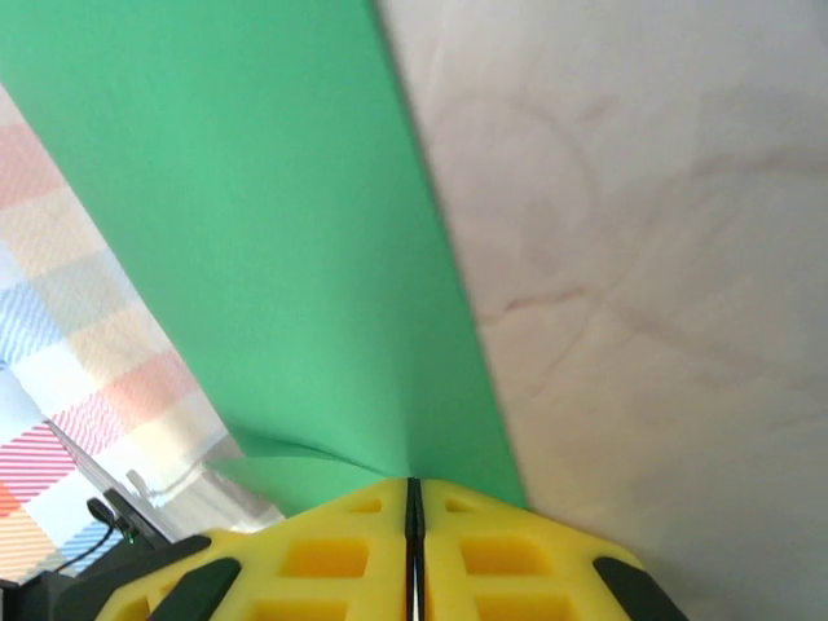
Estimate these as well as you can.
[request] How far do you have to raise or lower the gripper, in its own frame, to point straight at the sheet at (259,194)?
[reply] 2.1 in up.
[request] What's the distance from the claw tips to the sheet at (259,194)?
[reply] Approximately 2.4 in.
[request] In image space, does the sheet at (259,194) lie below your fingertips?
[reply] No.
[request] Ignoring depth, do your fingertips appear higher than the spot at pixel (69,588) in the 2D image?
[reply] Yes.
